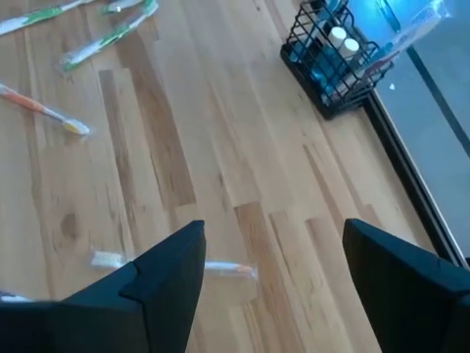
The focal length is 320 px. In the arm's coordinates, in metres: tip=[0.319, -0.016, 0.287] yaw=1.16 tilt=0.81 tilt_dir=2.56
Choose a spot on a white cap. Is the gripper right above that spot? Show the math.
White cap: at (338, 33)
Spot straight below the gripper: (215, 296)
Gap right in the image ≈ 0.155 m
Gap up in the image ≈ 0.352 m
Image right, in the arm's axes = (cos(yaw), sin(yaw)) = (cos(1.16), sin(1.16)) = (0.399, 0.917)
Image up, in the arm's axes = (-sin(yaw), cos(yaw)) = (-0.917, 0.399)
Move = gap right × image right + gap up × image up = 0.155 × (0.399, 0.917) + 0.352 × (-0.917, 0.399) = (-0.261, 0.283) m
Target = tip + move = (0.319, -0.016) + (-0.261, 0.283) = (0.058, 0.267) m
Length of the move = √((-0.261)² + 0.283²) = 0.385 m
Lined up (within 0.02 m)? 0.385 ≥ 0.02, so no
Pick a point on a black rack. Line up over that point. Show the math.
Black rack: at (340, 96)
Spot straight below the gripper: (215, 296)
Gap right in the image ≈ 0.176 m
Gap up in the image ≈ 0.287 m
Image right, in the arm's axes = (cos(yaw), sin(yaw)) = (cos(1.16), sin(1.16)) = (0.399, 0.917)
Image up, in the arm's axes = (-sin(yaw), cos(yaw)) = (-0.917, 0.399)
Move = gap right × image right + gap up × image up = 0.176 × (0.399, 0.917) + 0.287 × (-0.917, 0.399) = (-0.193, 0.276) m
Target = tip + move = (0.319, -0.016) + (-0.193, 0.276) = (0.126, 0.260) m
Length of the move = √((-0.193)² + 0.276²) = 0.337 m
Lined up to begin with (within 0.02 m)? 0.337 ≥ 0.02, so no
